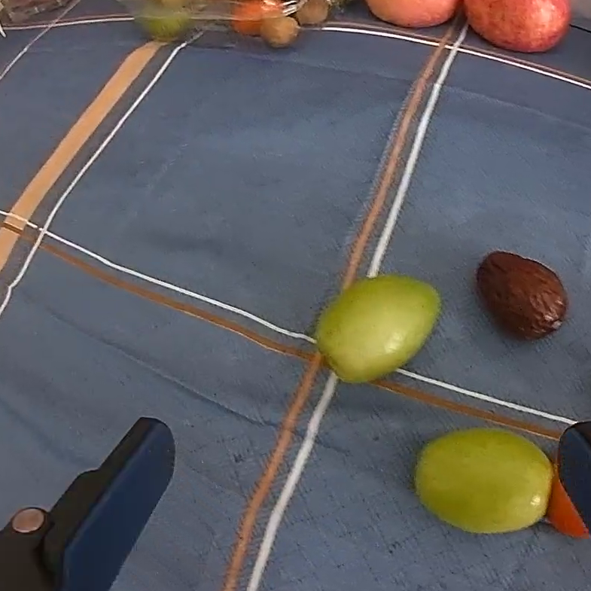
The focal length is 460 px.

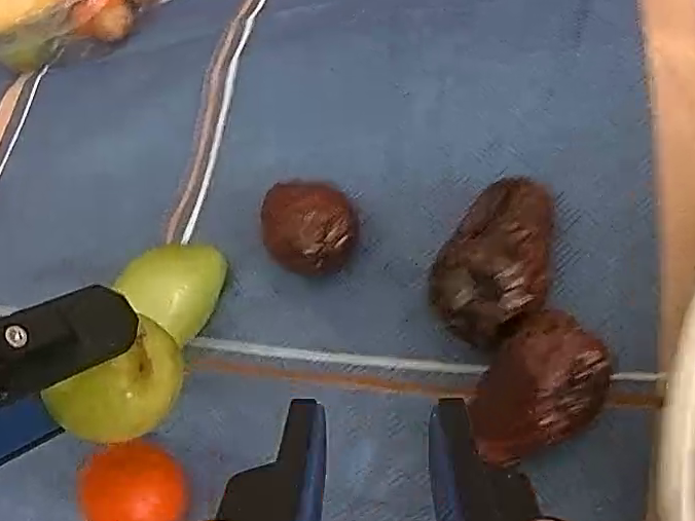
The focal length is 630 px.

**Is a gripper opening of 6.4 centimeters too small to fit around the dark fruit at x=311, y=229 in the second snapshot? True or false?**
false

